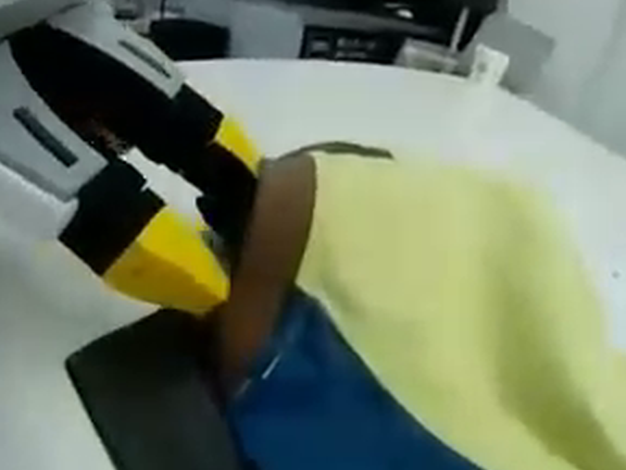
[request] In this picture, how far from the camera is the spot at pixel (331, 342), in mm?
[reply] Estimated at 147 millimetres.
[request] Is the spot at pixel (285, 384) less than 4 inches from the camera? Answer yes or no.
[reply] No
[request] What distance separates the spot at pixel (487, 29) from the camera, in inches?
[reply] The spot at pixel (487, 29) sits about 80.9 inches away.
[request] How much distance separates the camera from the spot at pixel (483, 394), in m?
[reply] 0.144 metres.
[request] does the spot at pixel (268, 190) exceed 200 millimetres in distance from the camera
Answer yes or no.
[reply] No
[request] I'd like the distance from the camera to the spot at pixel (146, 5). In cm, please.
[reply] Looks like 404.2 centimetres.
